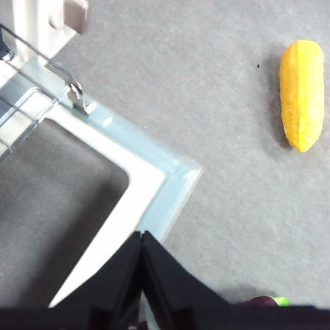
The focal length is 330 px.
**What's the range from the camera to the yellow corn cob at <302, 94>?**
Roughly 35 cm from the viewpoint.

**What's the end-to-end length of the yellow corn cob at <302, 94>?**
Around 13 cm long.

